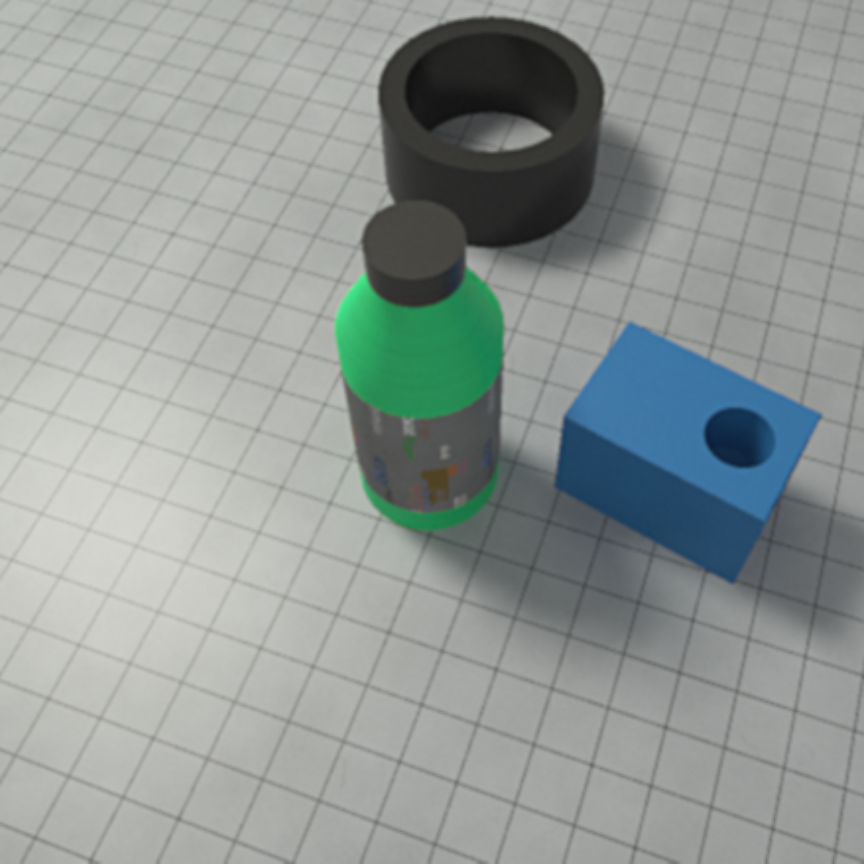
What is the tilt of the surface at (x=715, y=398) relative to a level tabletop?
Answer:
1 degree
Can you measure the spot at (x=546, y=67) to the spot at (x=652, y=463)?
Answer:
219 mm
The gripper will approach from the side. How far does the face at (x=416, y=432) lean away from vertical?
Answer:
0 degrees
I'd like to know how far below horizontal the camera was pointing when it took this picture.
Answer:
59 degrees
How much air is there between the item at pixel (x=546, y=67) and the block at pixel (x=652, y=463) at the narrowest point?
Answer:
89 mm
